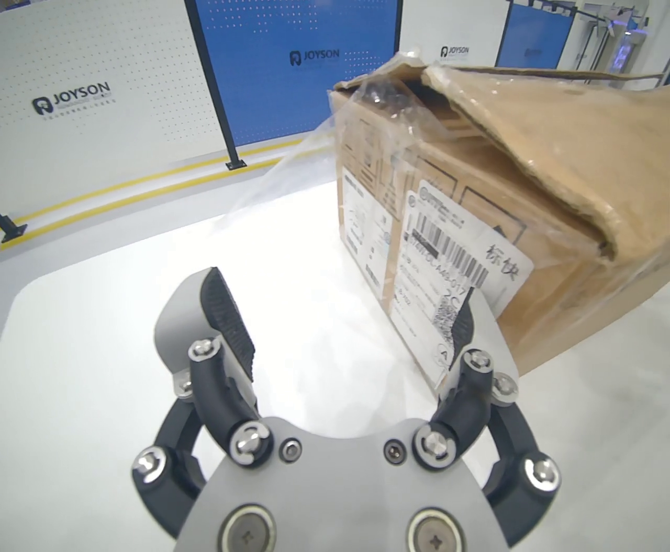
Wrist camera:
Question: Does point (146, 395) sit beyond the 0.08m mark from the camera?
Answer: Yep

Question: Point (259, 141) to point (220, 351), how far in m? Tell me briefly.
Answer: Roughly 2.23m in a straight line.

Question: Could you estimate how far point (142, 233) is from the camera in m? Tell me briefly.
Answer: 1.40m, roughly.

